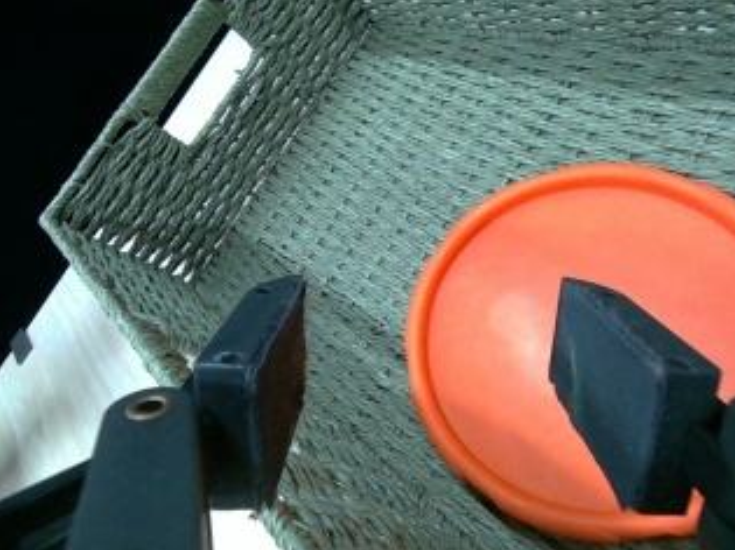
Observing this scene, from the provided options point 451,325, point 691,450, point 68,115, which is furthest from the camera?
point 68,115

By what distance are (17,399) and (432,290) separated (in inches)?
18.17

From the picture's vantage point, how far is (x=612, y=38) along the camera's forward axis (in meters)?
0.26

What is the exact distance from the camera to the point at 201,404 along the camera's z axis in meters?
0.07

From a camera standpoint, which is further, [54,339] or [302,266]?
[54,339]

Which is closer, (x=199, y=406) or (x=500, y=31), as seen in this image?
(x=199, y=406)

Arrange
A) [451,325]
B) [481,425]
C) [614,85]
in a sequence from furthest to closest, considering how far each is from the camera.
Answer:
[614,85] → [451,325] → [481,425]

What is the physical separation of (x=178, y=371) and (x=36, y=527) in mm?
121

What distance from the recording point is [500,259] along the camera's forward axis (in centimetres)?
22.8

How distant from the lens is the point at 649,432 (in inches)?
2.75

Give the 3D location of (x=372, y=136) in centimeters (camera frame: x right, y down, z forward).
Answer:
(0.3, -9.4, 34.3)

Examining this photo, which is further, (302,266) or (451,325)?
(302,266)

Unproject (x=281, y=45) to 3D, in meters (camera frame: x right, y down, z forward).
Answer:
(-0.059, -0.159, 0.350)

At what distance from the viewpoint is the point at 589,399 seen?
0.09 metres

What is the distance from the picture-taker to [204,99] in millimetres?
526

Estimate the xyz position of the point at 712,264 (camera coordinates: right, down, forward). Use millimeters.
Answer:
(127, -4, 182)

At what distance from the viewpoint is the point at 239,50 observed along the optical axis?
0.53 meters

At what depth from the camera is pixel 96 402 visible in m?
0.41

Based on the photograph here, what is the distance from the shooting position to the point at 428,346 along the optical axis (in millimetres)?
229

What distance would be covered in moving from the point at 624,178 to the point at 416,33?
0.700 feet

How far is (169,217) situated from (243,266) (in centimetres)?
5.9

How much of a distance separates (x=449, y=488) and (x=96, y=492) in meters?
0.19

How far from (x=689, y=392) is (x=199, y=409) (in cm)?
6.7
